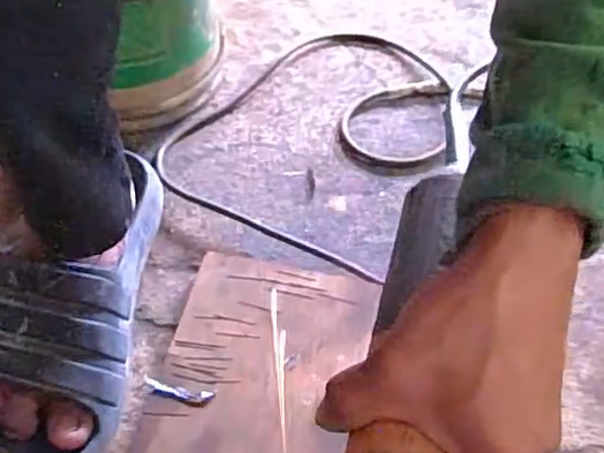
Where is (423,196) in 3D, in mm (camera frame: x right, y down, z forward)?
(63, -14, 369)

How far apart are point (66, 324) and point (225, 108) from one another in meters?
0.305

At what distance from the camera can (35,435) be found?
15.62 inches

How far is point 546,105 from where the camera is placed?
0.931ft

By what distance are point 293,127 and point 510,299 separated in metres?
0.394

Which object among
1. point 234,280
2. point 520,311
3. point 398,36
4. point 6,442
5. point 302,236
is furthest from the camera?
point 398,36

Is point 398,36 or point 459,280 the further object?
point 398,36

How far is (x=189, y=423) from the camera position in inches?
16.58

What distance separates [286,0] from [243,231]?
330mm

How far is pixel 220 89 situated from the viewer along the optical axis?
66.6cm

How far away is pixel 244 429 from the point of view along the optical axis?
421 millimetres

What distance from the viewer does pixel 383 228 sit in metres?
0.562

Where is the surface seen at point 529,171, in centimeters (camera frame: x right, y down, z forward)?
(8.9, -2.0, 28.1)

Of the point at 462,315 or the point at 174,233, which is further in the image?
the point at 174,233

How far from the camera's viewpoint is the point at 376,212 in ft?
1.889

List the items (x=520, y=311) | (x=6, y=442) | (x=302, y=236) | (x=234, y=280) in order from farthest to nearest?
1. (x=302, y=236)
2. (x=234, y=280)
3. (x=6, y=442)
4. (x=520, y=311)

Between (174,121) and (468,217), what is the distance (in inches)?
15.38

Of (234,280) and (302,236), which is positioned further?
(302,236)

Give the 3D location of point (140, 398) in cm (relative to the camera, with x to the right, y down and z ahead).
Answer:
(-11.4, 12.1, 44.7)

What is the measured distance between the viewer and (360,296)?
48.9 centimetres

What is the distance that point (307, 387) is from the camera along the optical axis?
43.9 centimetres

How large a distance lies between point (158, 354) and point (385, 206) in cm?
23.0

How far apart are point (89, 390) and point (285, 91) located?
1.200 feet
